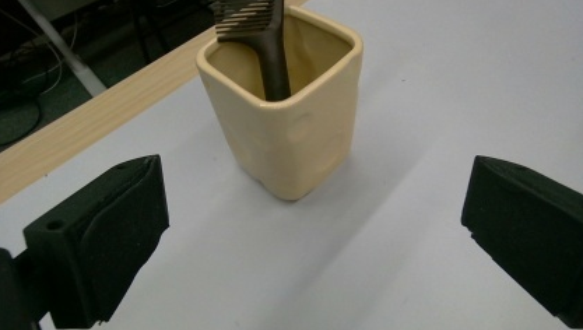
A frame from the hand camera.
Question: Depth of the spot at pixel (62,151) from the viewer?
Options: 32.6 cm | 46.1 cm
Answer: 32.6 cm

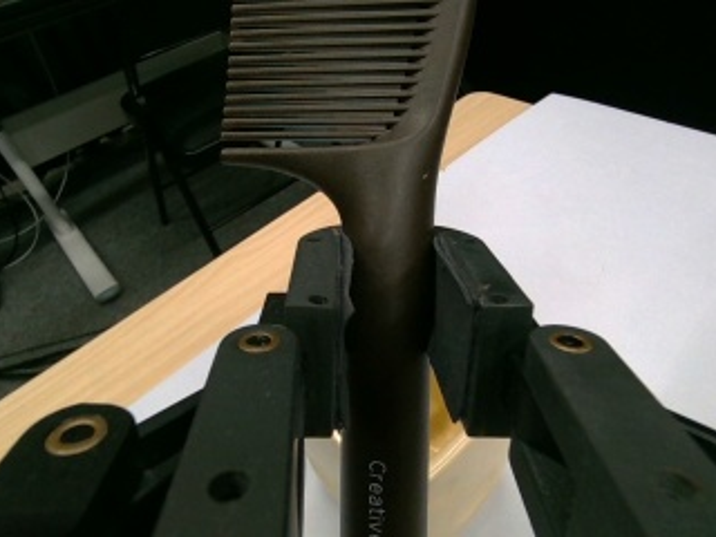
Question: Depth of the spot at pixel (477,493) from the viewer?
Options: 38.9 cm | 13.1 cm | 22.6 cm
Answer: 22.6 cm

